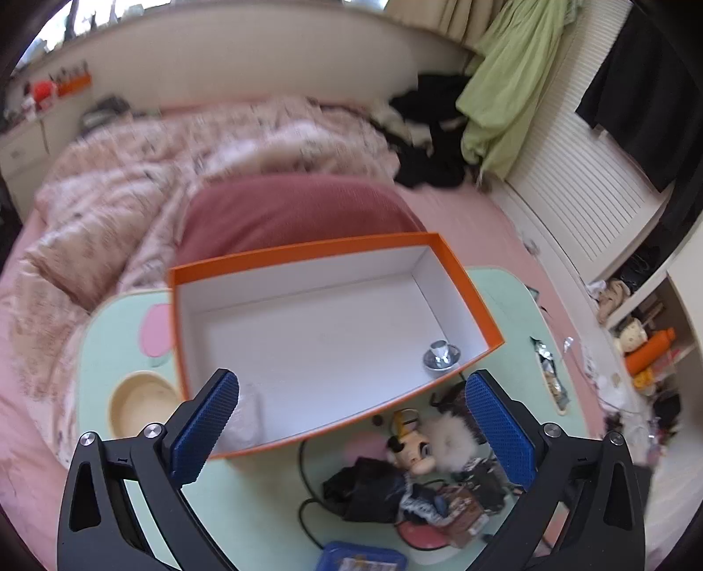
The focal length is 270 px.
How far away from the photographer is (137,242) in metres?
0.383

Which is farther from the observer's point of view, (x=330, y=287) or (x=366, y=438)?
(x=330, y=287)

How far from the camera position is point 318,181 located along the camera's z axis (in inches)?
15.24

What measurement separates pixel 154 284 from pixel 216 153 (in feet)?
1.409

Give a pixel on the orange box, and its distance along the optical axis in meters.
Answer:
(466, 281), 0.287 meters

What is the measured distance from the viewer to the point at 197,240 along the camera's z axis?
328mm

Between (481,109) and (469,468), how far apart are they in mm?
1090

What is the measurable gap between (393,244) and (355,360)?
135 mm

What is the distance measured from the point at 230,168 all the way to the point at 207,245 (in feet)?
0.769

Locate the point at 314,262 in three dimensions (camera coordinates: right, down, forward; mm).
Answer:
(-37, -23, 273)

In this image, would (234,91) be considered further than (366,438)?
Yes

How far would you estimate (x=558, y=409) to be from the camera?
0.299m

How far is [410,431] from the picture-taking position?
0.219 metres

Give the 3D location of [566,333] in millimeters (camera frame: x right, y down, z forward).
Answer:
(716, 152, 686)

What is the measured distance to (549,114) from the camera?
0.676 m

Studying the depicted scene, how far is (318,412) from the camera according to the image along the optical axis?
229 millimetres

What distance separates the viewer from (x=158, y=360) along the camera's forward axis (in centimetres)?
21.8

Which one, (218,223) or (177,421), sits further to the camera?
(218,223)
